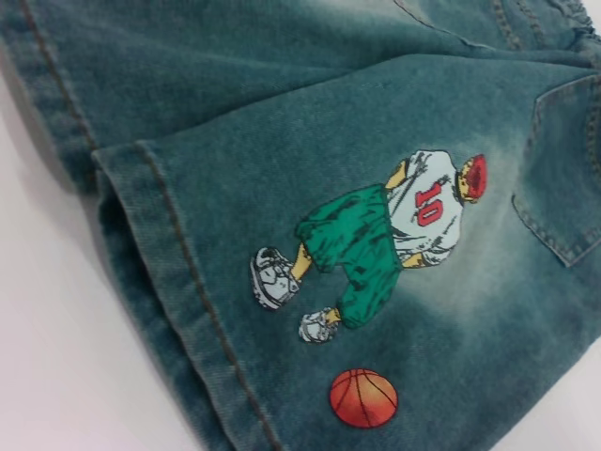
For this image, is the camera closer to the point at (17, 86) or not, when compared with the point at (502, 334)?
yes

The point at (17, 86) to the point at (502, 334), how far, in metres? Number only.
0.252

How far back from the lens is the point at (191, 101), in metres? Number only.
0.242

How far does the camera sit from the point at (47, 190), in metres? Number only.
0.202

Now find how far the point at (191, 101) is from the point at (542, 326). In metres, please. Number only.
0.226

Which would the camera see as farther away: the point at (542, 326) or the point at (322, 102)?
point at (542, 326)

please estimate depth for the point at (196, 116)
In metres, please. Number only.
0.241

